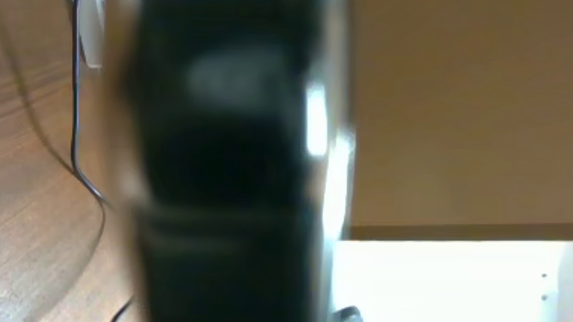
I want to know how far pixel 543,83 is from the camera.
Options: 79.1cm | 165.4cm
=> 79.1cm
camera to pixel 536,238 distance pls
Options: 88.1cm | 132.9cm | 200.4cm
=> 88.1cm
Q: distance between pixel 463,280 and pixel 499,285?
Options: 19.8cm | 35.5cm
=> 19.8cm
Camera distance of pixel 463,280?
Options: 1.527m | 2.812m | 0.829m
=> 2.812m
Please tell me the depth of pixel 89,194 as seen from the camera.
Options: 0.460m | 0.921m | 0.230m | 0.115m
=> 0.460m
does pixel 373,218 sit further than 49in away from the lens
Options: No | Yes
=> No
